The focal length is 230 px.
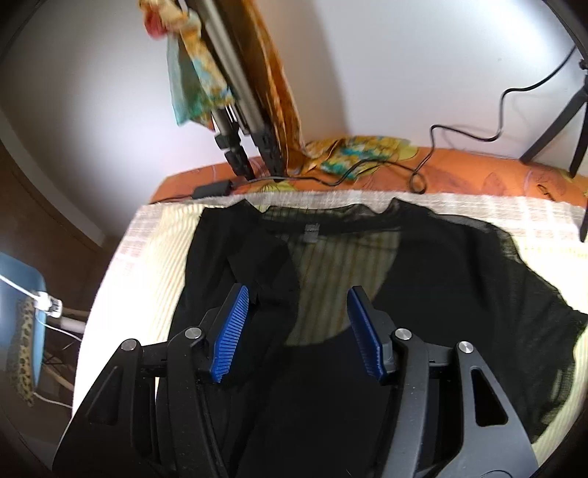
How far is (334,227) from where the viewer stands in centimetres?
19.3

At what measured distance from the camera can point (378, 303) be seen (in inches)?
5.74

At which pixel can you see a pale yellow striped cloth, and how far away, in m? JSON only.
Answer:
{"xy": [146, 265], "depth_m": 0.258}

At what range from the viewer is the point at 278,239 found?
0.198 meters

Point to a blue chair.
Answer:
[9,305]

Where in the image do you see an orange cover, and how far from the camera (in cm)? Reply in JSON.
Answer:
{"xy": [477, 172], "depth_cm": 17.8}

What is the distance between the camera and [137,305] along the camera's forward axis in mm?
224

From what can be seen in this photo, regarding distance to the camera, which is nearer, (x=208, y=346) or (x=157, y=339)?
(x=208, y=346)

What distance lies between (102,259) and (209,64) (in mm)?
1464

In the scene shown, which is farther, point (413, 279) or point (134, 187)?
point (134, 187)

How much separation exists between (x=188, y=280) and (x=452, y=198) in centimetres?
26.8

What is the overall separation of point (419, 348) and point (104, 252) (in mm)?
1603

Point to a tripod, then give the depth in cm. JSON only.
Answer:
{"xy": [239, 121], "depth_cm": 21.0}

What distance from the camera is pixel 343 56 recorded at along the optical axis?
6.41 inches

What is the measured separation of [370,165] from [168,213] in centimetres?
28.4

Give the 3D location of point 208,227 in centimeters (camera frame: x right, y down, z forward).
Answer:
(-8.8, -0.8, 22.6)

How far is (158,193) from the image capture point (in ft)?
1.266

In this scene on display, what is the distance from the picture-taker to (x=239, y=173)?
27.3 centimetres

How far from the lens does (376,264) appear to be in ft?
0.535

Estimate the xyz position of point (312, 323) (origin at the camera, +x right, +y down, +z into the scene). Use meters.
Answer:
(0.014, 0.064, 0.153)

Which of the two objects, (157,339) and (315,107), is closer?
(157,339)
